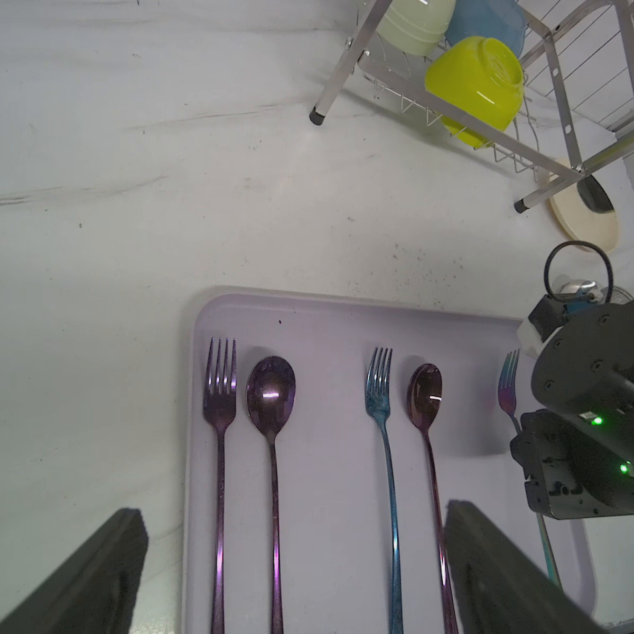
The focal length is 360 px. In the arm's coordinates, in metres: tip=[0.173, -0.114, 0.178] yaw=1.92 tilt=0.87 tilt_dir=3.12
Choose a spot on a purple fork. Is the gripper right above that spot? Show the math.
Purple fork: pixel (218, 384)
Where the gripper would land: (172, 471)
Offset right in the image ~ 0.029 m
Offset up in the image ~ 0.056 m
Image right, in the arm's axes = (cos(yaw), sin(yaw)) = (cos(1.92), sin(1.92)) = (-0.342, 0.940)
Image up, in the arm's axes = (-sin(yaw), cos(yaw)) = (-0.940, -0.342)
Move = offset right * image right + offset up * image up = 0.029 * (-0.342, 0.940) + 0.056 * (-0.940, -0.342) = (-0.063, 0.008) m
Goal = tip + move = (0.173, -0.114) + (-0.063, 0.008) = (0.110, -0.106) m
Distance to move = sqrt((-0.063)**2 + 0.008**2) = 0.064 m
Lined up (within 0.02 m)? 0.064 >= 0.02, so no
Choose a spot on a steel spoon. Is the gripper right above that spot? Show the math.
Steel spoon: pixel (271, 377)
Where the gripper would land: (172, 471)
Offset right in the image ~ 0.065 m
Offset up in the image ~ 0.061 m
Image right, in the arm's axes = (cos(yaw), sin(yaw)) = (cos(1.92), sin(1.92)) = (-0.342, 0.940)
Image up, in the arm's axes = (-sin(yaw), cos(yaw)) = (-0.940, -0.342)
Move = offset right * image right + offset up * image up = 0.065 * (-0.342, 0.940) + 0.061 * (-0.940, -0.342) = (-0.080, 0.040) m
Goal = tip + move = (0.173, -0.114) + (-0.080, 0.040) = (0.093, -0.074) m
Distance to move = sqrt((-0.080)**2 + 0.040**2) = 0.089 m
Lined up (within 0.02 m)? 0.089 >= 0.02, so no
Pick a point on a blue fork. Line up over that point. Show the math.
Blue fork: pixel (377, 381)
Where the gripper would land: (172, 471)
Offset right in the image ~ 0.171 m
Offset up in the image ~ 0.064 m
Image right, in the arm's axes = (cos(yaw), sin(yaw)) = (cos(1.92), sin(1.92)) = (-0.342, 0.940)
Image up, in the arm's axes = (-sin(yaw), cos(yaw)) = (-0.940, -0.342)
Move = offset right * image right + offset up * image up = 0.171 * (-0.342, 0.940) + 0.064 * (-0.940, -0.342) = (-0.119, 0.139) m
Goal = tip + move = (0.173, -0.114) + (-0.119, 0.139) = (0.054, 0.025) m
Distance to move = sqrt((-0.119)**2 + 0.139**2) = 0.183 m
Lined up before moving (within 0.02 m)? 0.183 >= 0.02, so no
